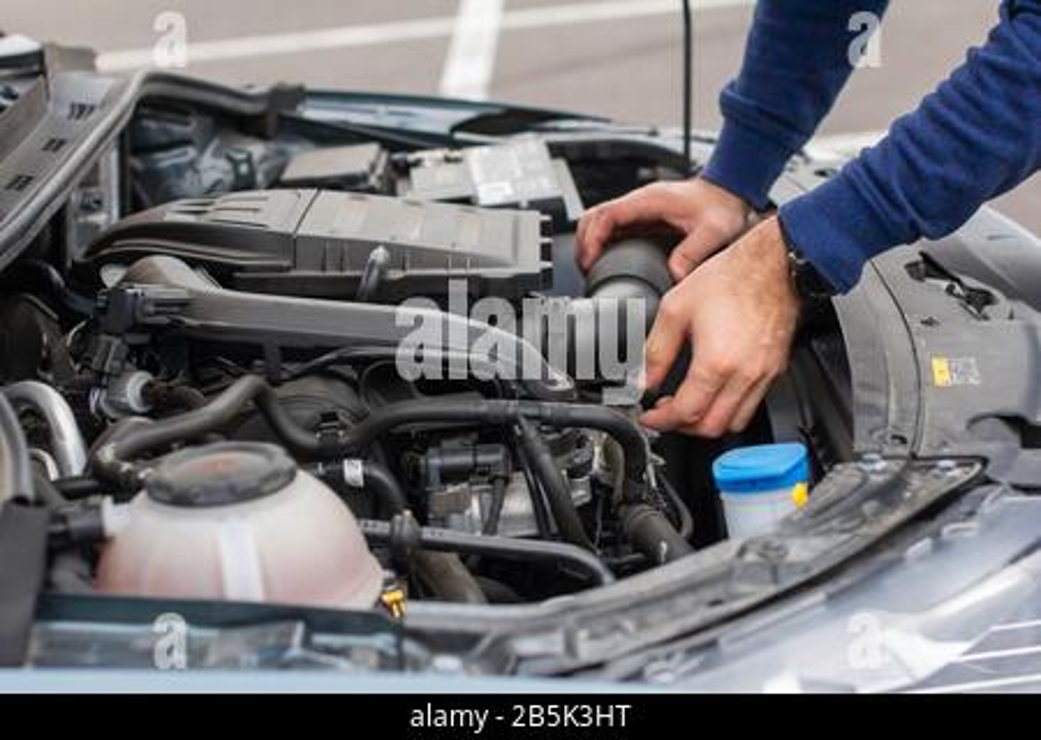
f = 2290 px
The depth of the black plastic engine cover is 1.90 metres.
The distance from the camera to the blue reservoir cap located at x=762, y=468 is 1.71 metres.
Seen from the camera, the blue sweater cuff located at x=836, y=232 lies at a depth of 1.83 metres.
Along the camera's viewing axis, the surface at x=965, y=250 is 2.07 metres out.
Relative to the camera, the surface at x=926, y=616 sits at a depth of 1.52 metres.
